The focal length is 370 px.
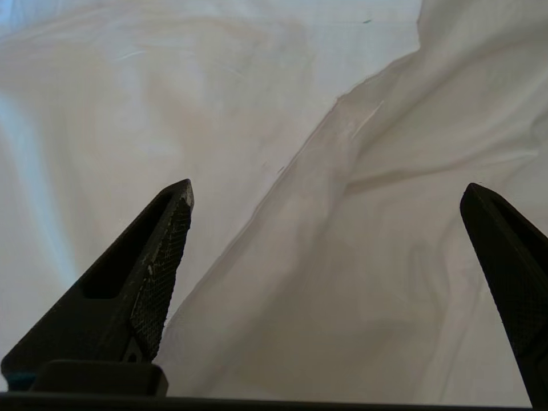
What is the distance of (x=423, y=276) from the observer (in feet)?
0.631

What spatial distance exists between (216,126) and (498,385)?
0.632 ft

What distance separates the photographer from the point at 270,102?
190 mm

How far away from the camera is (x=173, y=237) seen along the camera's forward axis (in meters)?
0.111

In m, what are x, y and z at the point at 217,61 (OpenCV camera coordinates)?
(-0.030, -0.080, 0.207)

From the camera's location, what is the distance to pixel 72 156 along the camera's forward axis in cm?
18.7

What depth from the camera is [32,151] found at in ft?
0.626

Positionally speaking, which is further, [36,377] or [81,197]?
[81,197]

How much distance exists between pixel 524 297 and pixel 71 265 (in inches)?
6.35

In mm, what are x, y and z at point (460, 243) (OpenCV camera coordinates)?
(113, 23, 216)

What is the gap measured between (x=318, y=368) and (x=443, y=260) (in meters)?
0.093

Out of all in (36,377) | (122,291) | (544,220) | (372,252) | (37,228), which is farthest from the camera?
(544,220)

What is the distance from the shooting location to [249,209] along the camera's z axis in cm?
15.0

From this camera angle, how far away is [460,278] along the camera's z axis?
207 mm

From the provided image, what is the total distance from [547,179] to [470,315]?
0.115 meters

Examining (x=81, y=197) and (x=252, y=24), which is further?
(x=252, y=24)

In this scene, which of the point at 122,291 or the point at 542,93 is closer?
the point at 122,291

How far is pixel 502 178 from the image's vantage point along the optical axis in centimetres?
23.2

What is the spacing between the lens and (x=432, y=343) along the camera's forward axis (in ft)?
0.606

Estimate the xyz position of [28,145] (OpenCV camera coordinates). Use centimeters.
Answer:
(-12.3, -3.0, 19.3)

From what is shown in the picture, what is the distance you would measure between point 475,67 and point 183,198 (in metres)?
0.213

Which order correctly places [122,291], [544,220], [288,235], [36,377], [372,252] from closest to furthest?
[36,377], [122,291], [288,235], [372,252], [544,220]

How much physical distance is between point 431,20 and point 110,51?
0.191 metres
